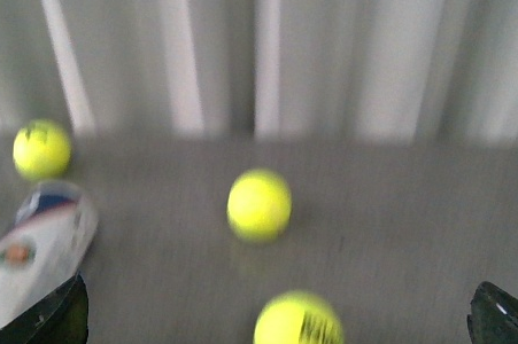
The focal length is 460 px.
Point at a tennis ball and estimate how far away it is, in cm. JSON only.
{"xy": [298, 333], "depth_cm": 32.6}
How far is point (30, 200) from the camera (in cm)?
44.3
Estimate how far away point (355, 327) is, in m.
0.402
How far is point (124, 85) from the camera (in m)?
0.685
